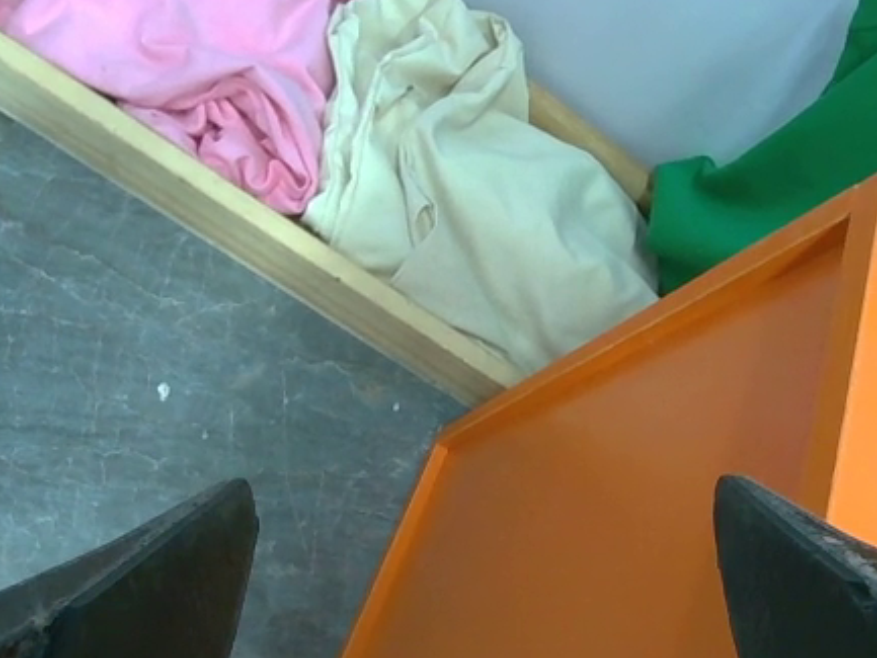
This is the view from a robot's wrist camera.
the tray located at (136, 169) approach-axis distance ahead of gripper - 31.3 cm
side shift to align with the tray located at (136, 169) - 20.3 cm to the left
